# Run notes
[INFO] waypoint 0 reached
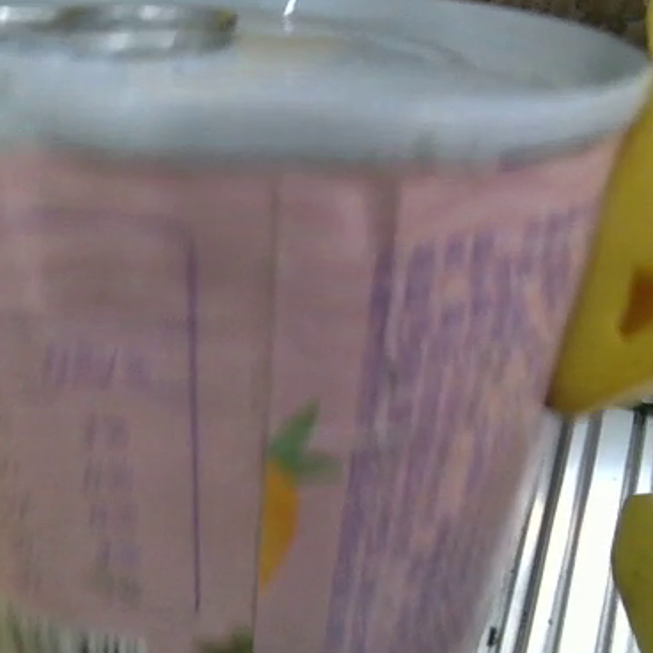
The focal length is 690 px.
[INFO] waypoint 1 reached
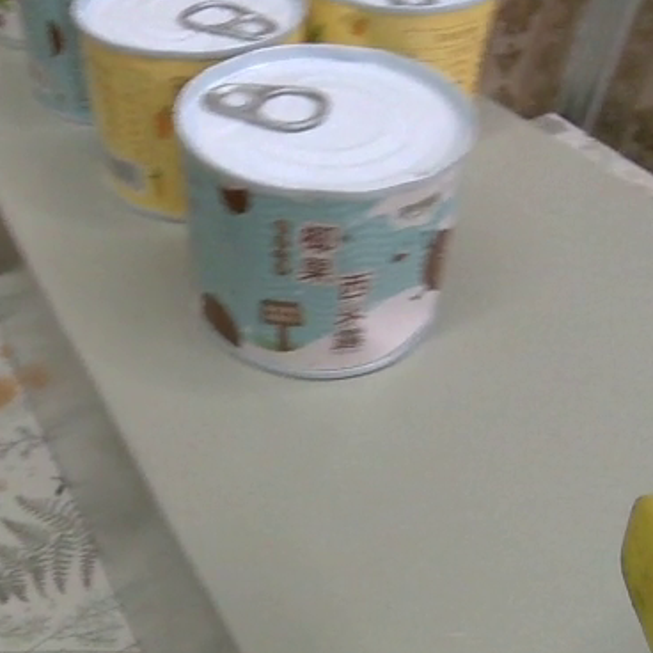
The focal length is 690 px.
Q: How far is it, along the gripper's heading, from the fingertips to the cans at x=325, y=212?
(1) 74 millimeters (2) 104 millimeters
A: 1
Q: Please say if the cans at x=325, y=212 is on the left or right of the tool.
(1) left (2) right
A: 2
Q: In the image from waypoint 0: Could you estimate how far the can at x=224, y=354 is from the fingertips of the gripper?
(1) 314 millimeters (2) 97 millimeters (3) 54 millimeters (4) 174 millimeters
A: 3
